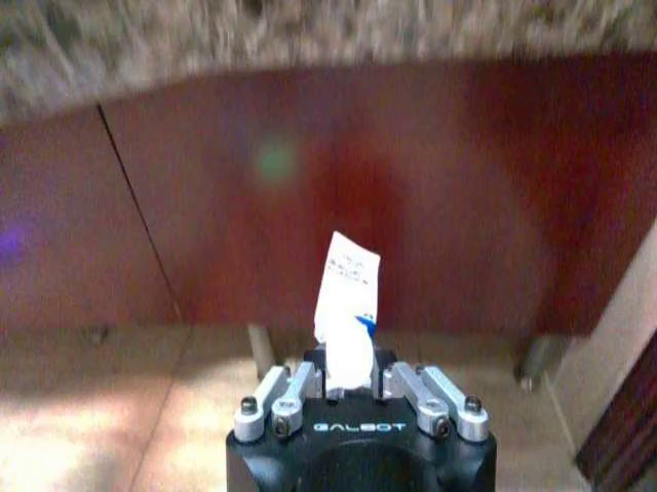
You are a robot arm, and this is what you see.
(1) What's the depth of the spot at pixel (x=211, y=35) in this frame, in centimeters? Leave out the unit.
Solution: 34.4
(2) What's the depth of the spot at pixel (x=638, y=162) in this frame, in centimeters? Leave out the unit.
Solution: 42.8
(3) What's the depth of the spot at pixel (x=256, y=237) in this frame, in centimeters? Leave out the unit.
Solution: 54.0
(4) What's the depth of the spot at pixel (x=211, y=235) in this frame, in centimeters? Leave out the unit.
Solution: 54.5
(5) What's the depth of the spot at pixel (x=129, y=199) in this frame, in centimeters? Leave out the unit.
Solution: 52.3
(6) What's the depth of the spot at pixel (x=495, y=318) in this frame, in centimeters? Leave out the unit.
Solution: 58.7
